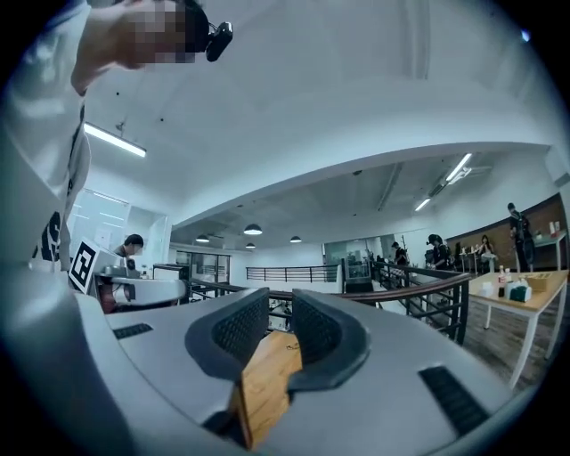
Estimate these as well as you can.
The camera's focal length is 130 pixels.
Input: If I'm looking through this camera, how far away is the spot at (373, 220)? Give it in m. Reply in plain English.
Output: The picture puts the spot at (373, 220) at a depth of 5.65 m.
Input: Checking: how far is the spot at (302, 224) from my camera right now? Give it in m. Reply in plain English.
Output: The depth of the spot at (302, 224) is 7.16 m.
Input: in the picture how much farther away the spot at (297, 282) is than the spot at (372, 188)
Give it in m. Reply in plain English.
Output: Depth-wise, the spot at (297, 282) exceeds the spot at (372, 188) by 2.85 m.
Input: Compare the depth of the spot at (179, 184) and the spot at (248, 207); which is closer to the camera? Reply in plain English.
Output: Of the spot at (179, 184) and the spot at (248, 207), nearest the camera position is the spot at (179, 184).
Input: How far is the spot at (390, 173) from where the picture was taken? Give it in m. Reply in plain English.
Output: The distance between the lens and the spot at (390, 173) is 3.23 m.
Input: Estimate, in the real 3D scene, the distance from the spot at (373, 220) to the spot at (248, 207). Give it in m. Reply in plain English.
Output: distance from the spot at (373, 220) to the spot at (248, 207) is roughly 5.73 m
